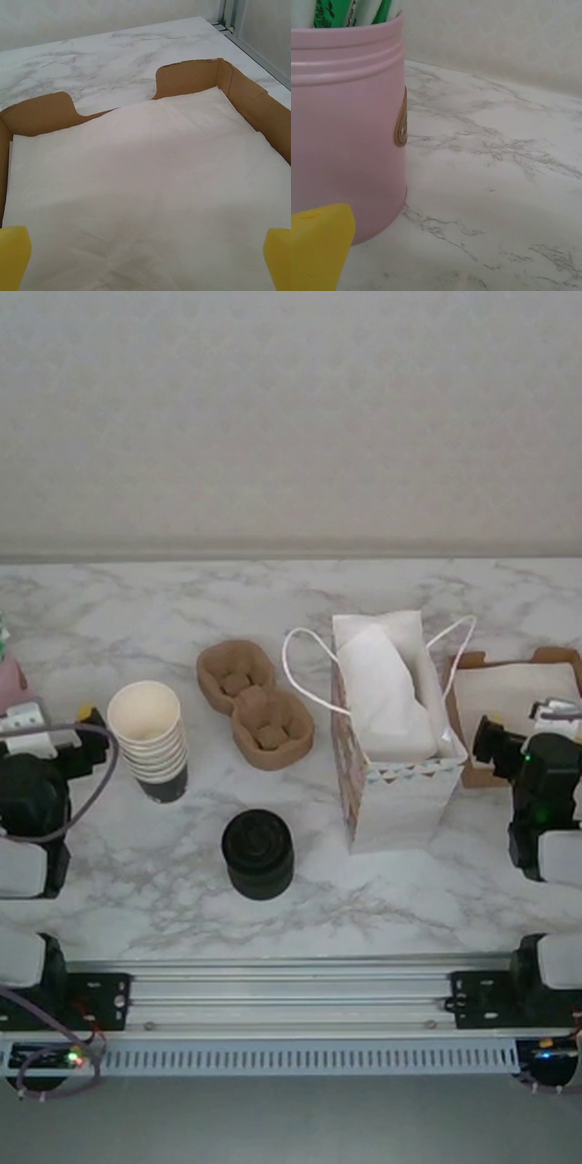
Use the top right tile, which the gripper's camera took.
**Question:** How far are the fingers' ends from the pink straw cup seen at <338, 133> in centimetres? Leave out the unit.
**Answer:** 8.2

